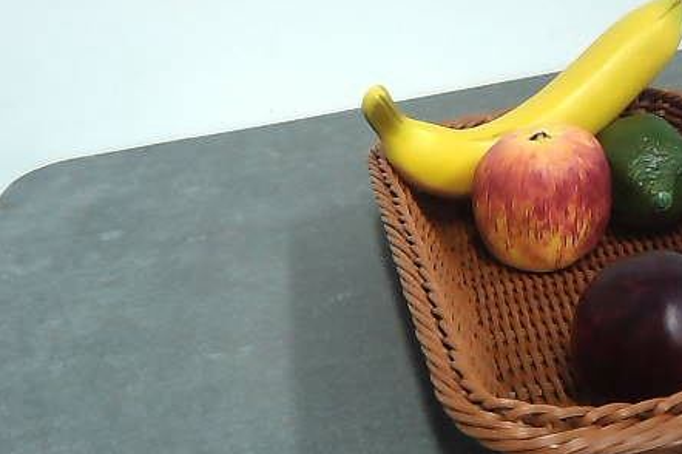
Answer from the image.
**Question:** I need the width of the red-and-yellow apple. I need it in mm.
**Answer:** roughly 68 mm

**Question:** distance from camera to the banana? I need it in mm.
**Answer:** roughly 406 mm

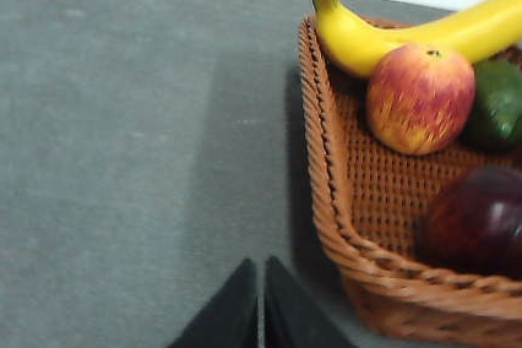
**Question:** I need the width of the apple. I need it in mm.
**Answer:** roughly 69 mm

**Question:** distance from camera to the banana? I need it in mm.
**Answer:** roughly 419 mm

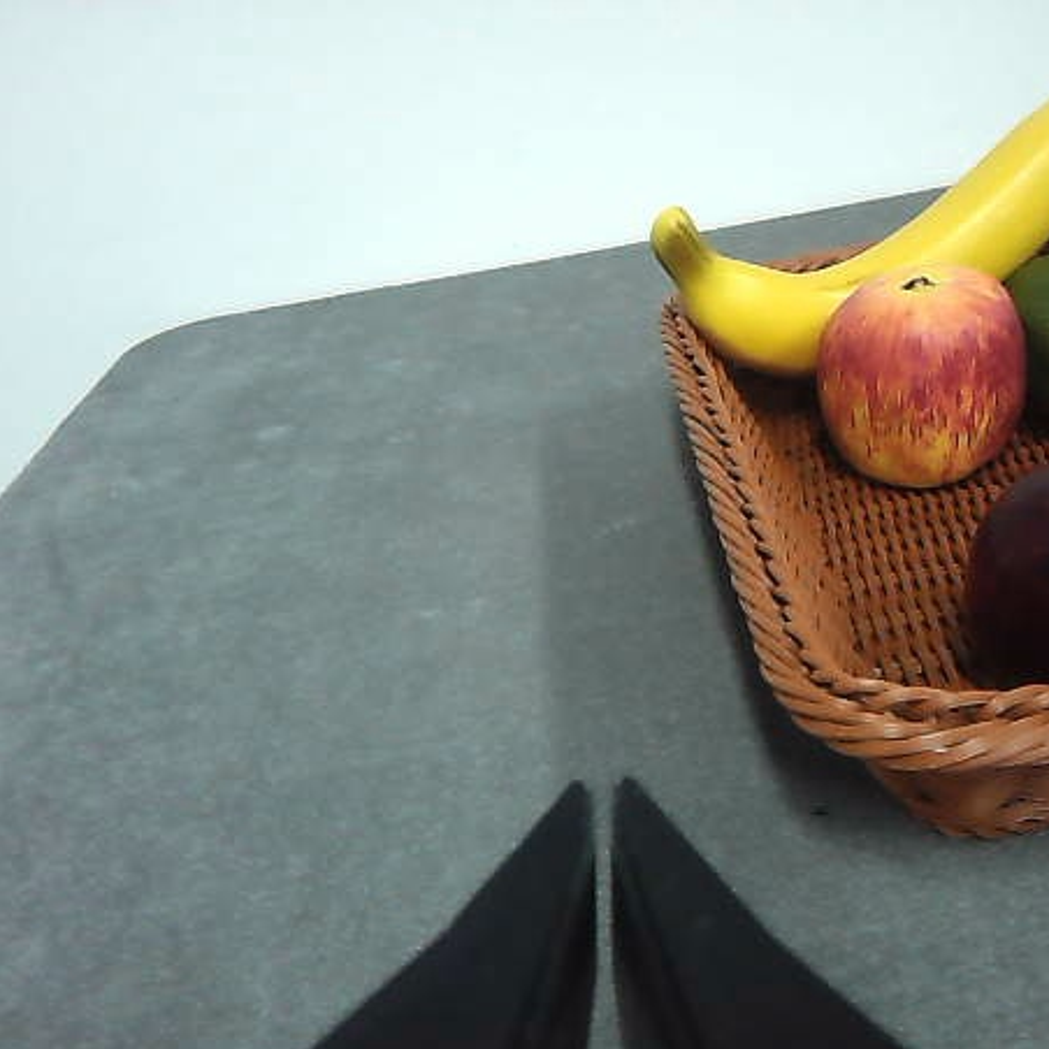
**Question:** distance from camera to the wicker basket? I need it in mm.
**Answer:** roughly 206 mm

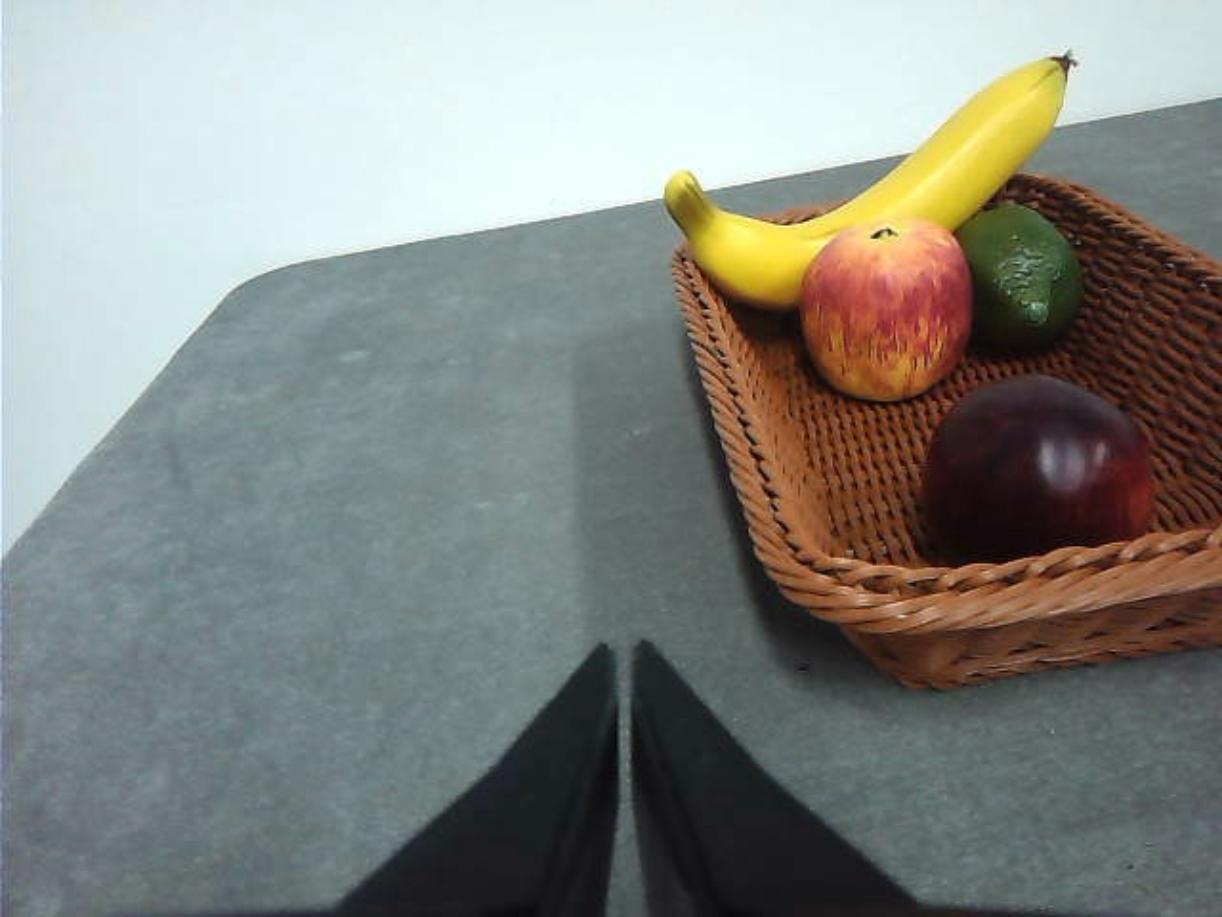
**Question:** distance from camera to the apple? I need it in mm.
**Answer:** roughly 340 mm

